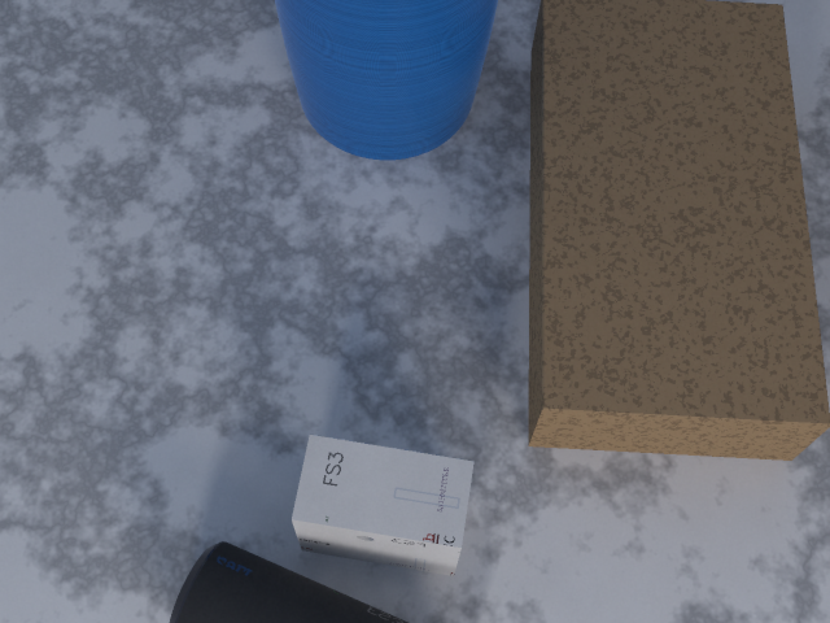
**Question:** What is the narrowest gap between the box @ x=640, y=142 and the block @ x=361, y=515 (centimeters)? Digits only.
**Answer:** 4.4

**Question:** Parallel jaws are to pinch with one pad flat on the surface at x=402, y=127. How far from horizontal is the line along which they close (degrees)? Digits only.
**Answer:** 5

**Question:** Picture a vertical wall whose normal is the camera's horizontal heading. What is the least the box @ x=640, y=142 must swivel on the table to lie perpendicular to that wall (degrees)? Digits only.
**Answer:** 0

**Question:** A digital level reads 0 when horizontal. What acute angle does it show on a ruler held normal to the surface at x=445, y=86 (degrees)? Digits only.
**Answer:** 4

